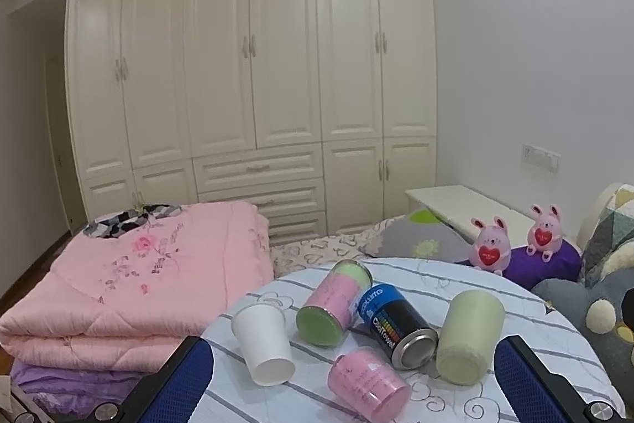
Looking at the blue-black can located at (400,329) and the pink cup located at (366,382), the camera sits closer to the pink cup.
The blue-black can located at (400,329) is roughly 6.0 cm across.
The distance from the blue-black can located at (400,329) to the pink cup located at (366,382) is 8.7 cm.
